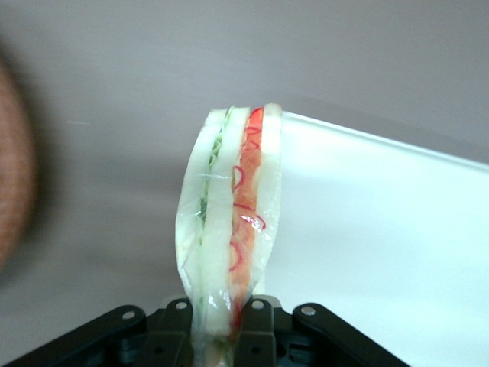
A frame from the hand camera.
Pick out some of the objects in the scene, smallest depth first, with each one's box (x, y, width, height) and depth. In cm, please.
brown wicker basket: [0, 63, 35, 205]; 22.0 cm
white tray: [266, 112, 223, 255]; 31.8 cm

